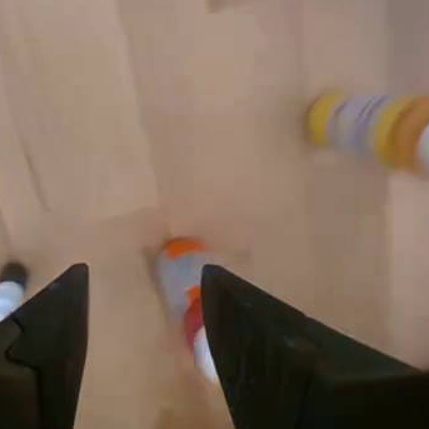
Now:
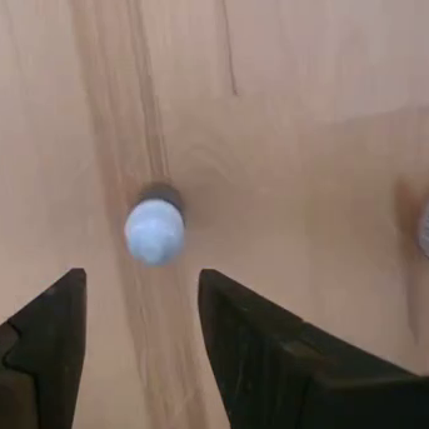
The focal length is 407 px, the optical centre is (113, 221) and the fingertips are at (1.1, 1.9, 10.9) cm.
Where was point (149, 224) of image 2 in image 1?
[1, 299]
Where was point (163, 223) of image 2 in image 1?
[9, 297]
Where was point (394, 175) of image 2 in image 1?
[140, 245]
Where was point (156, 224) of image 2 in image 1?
[5, 299]
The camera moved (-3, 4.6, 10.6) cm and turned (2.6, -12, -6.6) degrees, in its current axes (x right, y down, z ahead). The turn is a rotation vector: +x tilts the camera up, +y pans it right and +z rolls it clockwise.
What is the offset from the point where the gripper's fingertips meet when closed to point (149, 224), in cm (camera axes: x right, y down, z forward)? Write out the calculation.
Match in image 1: (1, 299)
Lens distortion: small
Corrected for the turn = (1, 299) rotated by (-2.6, 12, 6.6) degrees = (79, 307)
Disparity in y = 307 - 224 = 83 px
Pixels from centre = 307 - 221 = 86 px
Depth = (focal length * move down - pixels from centre * move ahead) / disparity = (407 * 4.6 - 86 * 10.6) / 83 = (1872.2 - 911.6) / 83 = 960.6 / 83 = 11.6 cm
Right of the camera = (x - centre x) * depth / focal length = (149 - 113) * 11.6 / 407 = 1.0 cm
Down from the camera = (y - centre y) * depth / focal length = (224 - 221) * 11.6 / 407 = 0.1 cm
From the fingertips = (right, down, depth) - fingertips = (1.0, 0.1, 11.6) - (1.1, 1.9, 10.9) = (-0.1, -1.8, 0.7) cm
If I closed now, would that point be between the fingertips? maybe
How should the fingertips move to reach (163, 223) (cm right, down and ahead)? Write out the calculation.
Match in image 1: (9, 297)
Lens distortion: small
Corrected for the turn = (9, 297) rotated by (-2.6, 12, 6.6) degrees = (87, 306)
Disparity in y = 306 - 223 = 83 px
Pixels from centre = 306 - 221 = 85 px
Depth = (focal length * move down - pixels from centre * move ahead) / disparity = (407 * 4.6 - 85 * 10.6) / 83 = (1872.2 - 901) / 83 = 971.2 / 83 = 11.7 cm
Right of the camera = (x - centre x) * depth / focal length = (163 - 113) * 11.7 / 407 = 1.4 cm
Down from the camera = (y - centre y) * depth / focal length = (223 - 221) * 11.7 / 407 = 0.1 cm
From the fingertips = (right, down, depth) - fingertips = (1.4, 0.1, 11.7) - (1.1, 1.9, 10.9) = (0.3, -1.8, 0.8) cm
If I closed now, would that point be between the fingertips? maybe
